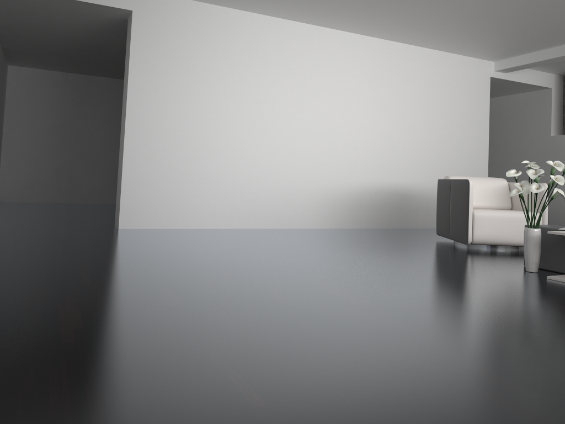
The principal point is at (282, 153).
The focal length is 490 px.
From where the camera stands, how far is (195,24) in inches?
211

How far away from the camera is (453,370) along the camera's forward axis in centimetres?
154

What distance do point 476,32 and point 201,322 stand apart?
211 inches

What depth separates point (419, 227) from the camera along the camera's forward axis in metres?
6.63

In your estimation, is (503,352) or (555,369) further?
(503,352)

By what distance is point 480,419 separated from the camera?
3.98ft

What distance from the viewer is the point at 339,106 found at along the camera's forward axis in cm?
613

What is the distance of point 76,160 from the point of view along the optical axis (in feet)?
27.8

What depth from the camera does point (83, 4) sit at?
195 inches

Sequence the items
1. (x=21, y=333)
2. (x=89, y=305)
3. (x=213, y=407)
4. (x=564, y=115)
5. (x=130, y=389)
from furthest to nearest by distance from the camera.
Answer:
(x=564, y=115), (x=89, y=305), (x=21, y=333), (x=130, y=389), (x=213, y=407)

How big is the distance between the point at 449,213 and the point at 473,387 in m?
3.75

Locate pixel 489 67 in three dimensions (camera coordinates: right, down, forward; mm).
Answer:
(3102, -1291, 7294)

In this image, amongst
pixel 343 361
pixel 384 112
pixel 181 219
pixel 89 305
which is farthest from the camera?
pixel 384 112

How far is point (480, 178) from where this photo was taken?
5.21 meters

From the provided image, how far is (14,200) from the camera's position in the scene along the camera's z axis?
8.05 m

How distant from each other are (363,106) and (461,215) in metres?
2.14

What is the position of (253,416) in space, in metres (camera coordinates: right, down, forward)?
(-0.07, 0.64, 1.18)

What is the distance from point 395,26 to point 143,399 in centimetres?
545

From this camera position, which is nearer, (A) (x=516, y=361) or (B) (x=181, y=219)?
(A) (x=516, y=361)

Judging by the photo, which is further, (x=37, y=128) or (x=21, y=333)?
(x=37, y=128)

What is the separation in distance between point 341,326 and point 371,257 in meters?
1.91

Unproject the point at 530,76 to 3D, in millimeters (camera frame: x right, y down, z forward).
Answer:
(3925, -1221, 7689)

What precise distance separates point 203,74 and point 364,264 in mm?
2920
